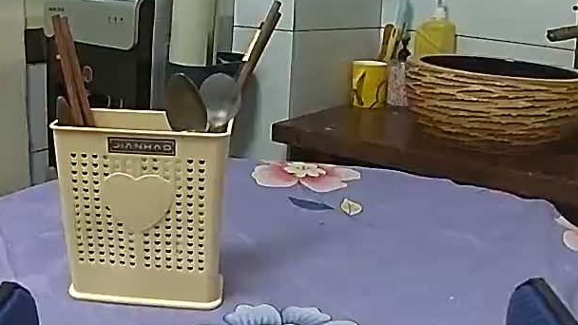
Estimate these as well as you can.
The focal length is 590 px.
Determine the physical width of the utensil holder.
131 mm.
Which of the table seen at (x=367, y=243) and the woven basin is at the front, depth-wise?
The table.
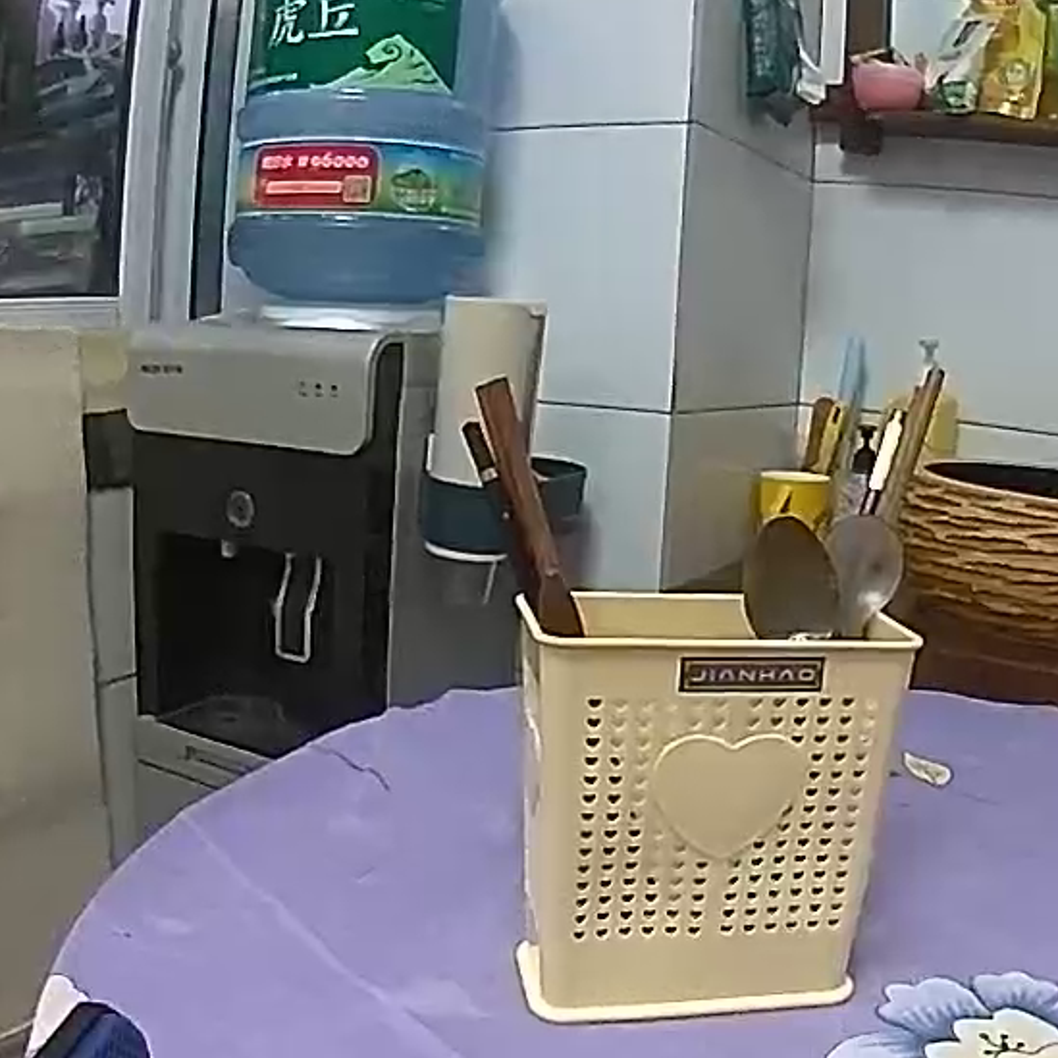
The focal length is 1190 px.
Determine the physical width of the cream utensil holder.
135 mm.
